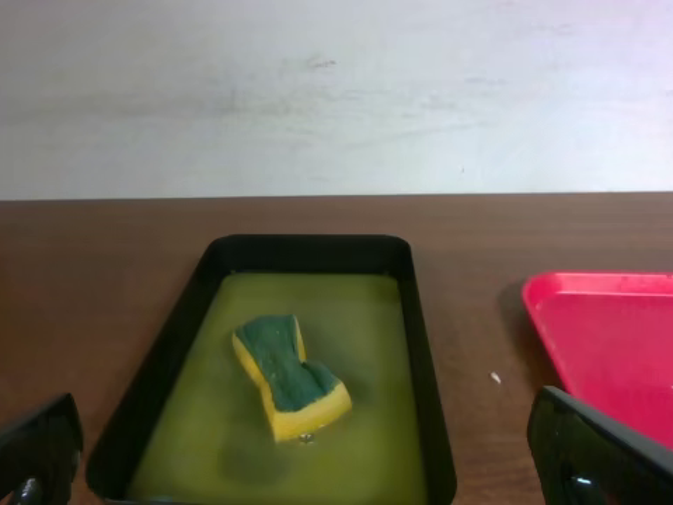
From the viewpoint of this photo, the spot at pixel (239, 197) is 637 mm away.
From the spot at pixel (239, 197) to the spot at pixel (46, 455) it is 575 mm.
The spot at pixel (630, 470) and the spot at pixel (468, 413) are 254 mm apart.
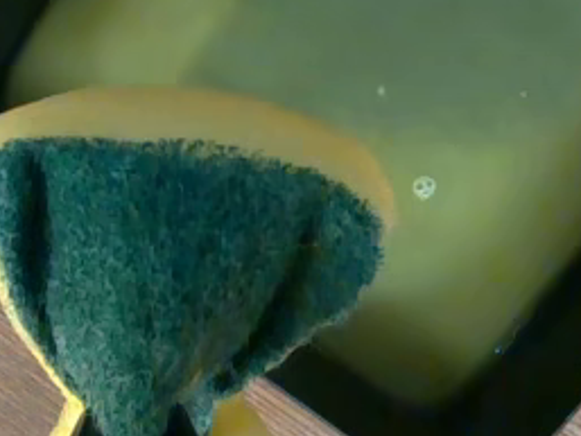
From the viewpoint of this photo, the spot at pixel (460, 21) is 225 mm away.
From the spot at pixel (136, 220) to the spot at pixel (439, 245) it is 160 mm.
The spot at pixel (200, 7) and the spot at pixel (460, 21) are 76 mm apart.
